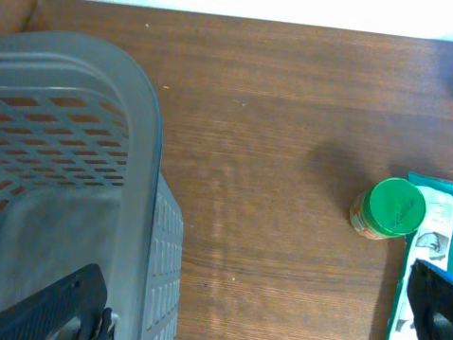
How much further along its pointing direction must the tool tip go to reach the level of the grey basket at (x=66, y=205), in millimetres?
Approximately 280 mm.
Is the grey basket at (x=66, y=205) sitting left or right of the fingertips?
Left.
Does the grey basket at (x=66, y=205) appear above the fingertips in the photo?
Yes.
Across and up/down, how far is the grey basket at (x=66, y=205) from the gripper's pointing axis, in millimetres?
Left by 260 mm and down by 151 mm.
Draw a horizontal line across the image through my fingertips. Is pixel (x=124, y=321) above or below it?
Below.
